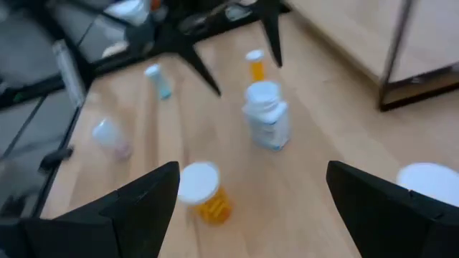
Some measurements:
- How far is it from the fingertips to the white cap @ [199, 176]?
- approx 12.7 centimeters
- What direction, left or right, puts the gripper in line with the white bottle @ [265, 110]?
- Looks like right.
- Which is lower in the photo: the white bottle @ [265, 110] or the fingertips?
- In the photo, the fingertips appear lower than the white bottle @ [265, 110].
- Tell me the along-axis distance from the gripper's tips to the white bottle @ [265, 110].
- 15.5 centimeters more.
